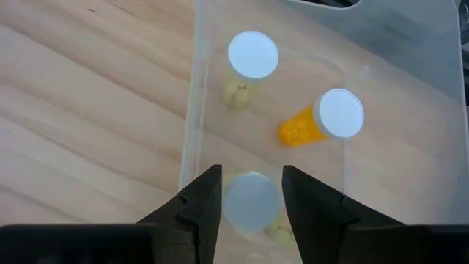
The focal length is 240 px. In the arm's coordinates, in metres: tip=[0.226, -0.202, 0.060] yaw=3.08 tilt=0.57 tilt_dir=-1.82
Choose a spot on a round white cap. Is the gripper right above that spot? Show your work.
Round white cap: at (251, 199)
Going straight down, the gripper lands at: (255, 173)
Error right in the image ≈ -0.004 m
Error up in the image ≈ -0.010 m
Image right, in the arm's axes = (cos(yaw), sin(yaw)) = (cos(3.08), sin(3.08)) = (-0.998, 0.062)
Image up, in the arm's axes = (-sin(yaw), cos(yaw)) = (-0.062, -0.998)
Move = error right × image right + error up × image up = -0.004 × (-0.998, 0.062) + (-0.010) × (-0.062, -0.998) = (0.005, 0.010) m
Goal = tip + move = (0.226, -0.202) + (0.005, 0.010) = (0.231, -0.192) m
Distance to move = √(0.005² + 0.010²) = 0.011 m
Lined up (within 0.02 m)? 0.011 < 0.02, so yes
